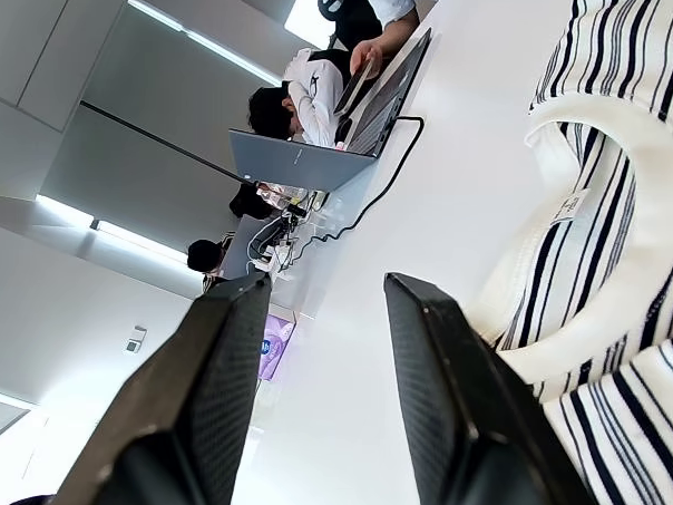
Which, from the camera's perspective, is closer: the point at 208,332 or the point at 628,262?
the point at 208,332

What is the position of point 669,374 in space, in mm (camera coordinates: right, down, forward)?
(103, 38, 101)

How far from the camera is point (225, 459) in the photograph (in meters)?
0.064

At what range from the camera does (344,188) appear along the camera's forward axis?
0.829 meters

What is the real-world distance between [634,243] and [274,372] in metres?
0.628

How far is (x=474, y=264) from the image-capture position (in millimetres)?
229

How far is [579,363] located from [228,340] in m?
0.135

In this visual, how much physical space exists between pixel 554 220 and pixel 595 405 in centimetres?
9.6

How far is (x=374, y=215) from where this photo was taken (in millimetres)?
505

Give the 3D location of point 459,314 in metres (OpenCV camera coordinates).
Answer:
(0.026, 0.013, 0.070)

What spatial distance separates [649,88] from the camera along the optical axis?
159 mm

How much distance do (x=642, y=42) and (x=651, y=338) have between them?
0.155m

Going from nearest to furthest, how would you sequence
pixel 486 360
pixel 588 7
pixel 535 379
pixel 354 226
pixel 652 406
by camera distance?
pixel 486 360, pixel 652 406, pixel 535 379, pixel 588 7, pixel 354 226

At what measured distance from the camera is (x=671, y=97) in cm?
14.6

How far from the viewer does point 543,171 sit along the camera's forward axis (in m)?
0.203

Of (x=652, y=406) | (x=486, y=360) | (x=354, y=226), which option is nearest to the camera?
(x=486, y=360)

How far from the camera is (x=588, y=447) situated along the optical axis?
0.112m

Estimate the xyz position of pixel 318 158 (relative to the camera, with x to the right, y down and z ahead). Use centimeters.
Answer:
(-3.7, -18.6, 68.0)

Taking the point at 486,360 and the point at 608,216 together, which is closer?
the point at 486,360

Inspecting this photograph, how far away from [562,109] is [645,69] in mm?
42

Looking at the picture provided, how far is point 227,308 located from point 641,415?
5.11 inches

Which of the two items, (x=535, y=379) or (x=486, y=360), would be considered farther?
(x=535, y=379)

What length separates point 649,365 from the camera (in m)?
0.107
